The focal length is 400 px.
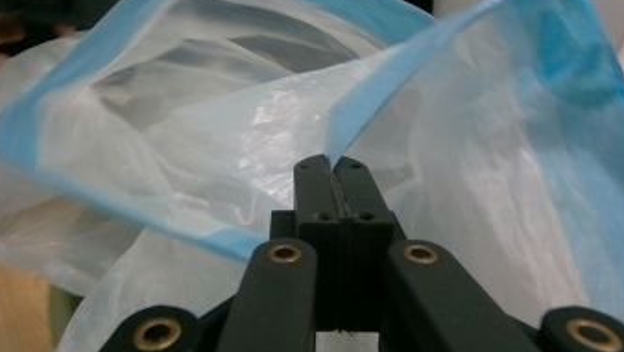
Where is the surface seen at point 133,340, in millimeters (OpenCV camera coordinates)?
(-23, 22, 52)

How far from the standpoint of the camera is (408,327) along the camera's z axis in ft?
0.20

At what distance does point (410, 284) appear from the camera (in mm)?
64

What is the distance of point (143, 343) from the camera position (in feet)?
0.17

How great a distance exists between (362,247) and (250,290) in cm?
2.7

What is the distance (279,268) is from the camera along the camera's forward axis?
6.6 centimetres

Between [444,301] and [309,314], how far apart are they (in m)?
0.02

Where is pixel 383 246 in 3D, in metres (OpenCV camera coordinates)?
(0.014, 0.014, 0.079)

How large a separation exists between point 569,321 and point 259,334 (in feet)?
0.14

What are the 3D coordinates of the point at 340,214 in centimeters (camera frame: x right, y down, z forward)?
(0.6, 0.8, 8.3)

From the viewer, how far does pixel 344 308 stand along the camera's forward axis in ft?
0.27

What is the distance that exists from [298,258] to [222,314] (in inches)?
0.60

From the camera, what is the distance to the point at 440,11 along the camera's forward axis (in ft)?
5.86

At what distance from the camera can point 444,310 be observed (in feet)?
0.19

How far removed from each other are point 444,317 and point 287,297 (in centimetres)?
2.2

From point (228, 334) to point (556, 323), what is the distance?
4.4cm

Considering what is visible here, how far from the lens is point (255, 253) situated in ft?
0.23

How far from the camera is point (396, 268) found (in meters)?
0.07
